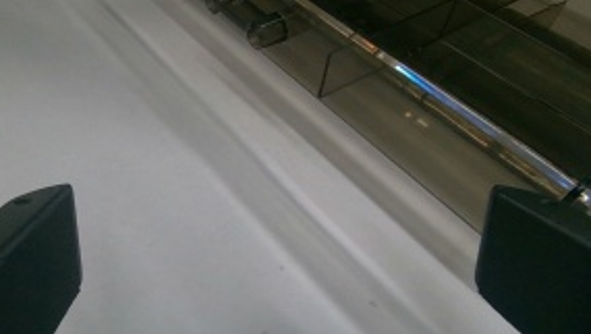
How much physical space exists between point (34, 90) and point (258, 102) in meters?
0.092

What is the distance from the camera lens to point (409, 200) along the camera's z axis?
17.3cm

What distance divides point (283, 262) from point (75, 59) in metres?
0.129

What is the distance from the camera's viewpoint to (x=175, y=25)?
0.724 ft

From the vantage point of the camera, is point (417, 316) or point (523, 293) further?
point (417, 316)

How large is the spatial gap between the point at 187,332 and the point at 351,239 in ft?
0.205

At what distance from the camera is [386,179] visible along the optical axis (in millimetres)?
178

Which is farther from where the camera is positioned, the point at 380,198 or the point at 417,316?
the point at 380,198

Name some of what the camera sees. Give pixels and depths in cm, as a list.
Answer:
- small metal bar handle (245, 13): 15.2 cm

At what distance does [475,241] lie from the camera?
165 millimetres

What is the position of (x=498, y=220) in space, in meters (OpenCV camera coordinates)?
(0.037, 0.010, 0.087)

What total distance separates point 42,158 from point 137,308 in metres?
0.068

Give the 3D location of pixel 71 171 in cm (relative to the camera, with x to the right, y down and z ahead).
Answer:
(-7.8, 0.1, 14.8)

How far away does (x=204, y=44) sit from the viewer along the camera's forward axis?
0.214 m

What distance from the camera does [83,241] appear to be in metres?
0.131

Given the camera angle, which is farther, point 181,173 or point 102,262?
point 181,173

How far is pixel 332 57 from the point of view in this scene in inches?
5.61

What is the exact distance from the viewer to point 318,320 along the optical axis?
132mm
